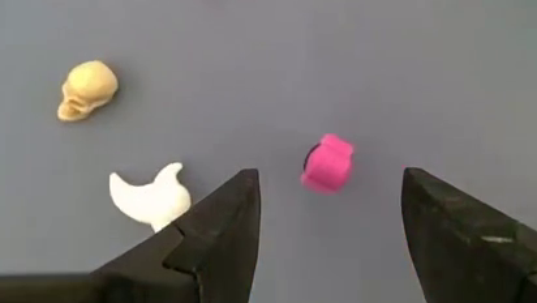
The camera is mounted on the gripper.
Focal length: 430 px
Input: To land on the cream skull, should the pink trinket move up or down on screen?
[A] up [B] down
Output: A
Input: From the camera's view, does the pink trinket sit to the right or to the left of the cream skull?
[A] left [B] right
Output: B
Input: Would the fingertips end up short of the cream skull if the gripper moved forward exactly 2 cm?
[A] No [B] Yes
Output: B
